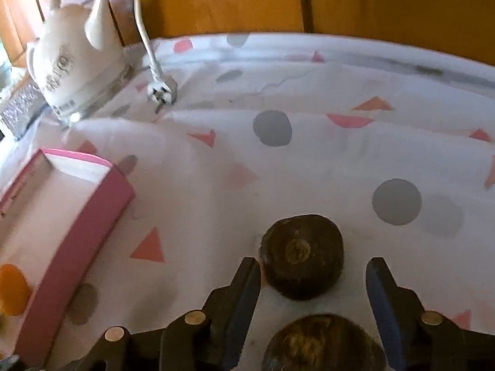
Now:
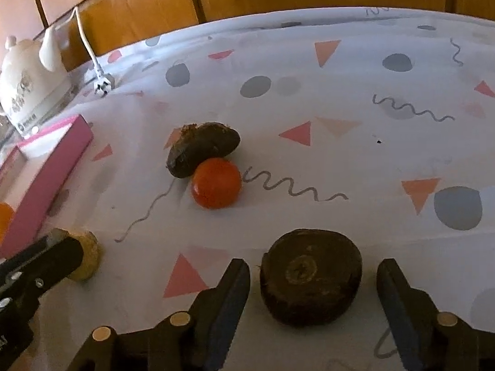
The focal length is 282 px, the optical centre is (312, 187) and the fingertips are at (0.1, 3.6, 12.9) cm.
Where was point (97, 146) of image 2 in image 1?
[140, 223]
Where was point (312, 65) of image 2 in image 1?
[476, 184]
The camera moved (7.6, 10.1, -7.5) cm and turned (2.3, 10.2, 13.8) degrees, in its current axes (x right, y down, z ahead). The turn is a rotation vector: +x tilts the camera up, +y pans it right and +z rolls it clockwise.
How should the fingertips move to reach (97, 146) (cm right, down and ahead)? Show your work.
Same point in image 1: (140, 223)
Lens distortion: too large to triangulate
Depth by eye ≈ 21.7 cm
Right of the camera ≈ -21.3 cm
Down from the camera ≈ -4.1 cm
Offset = (right, down, depth) - fingertips = (-21.3, -4.1, 21.7) - (0.1, 3.6, 12.9) = (-21.4, -7.7, 8.8) cm
Would the fingertips close on that exact spot? no
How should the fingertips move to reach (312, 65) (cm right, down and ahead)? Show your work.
Same point in image 1: (476, 184)
Lens distortion: too large to triangulate
Depth by eye ≈ 25.5 cm
Right of the camera ≈ 0.0 cm
Down from the camera ≈ -11.8 cm
Offset = (right, down, depth) - fingertips = (0.0, -11.8, 25.5) - (0.1, 3.6, 12.9) = (-0.1, -15.4, 12.6) cm
Would the fingertips close on that exact spot? no
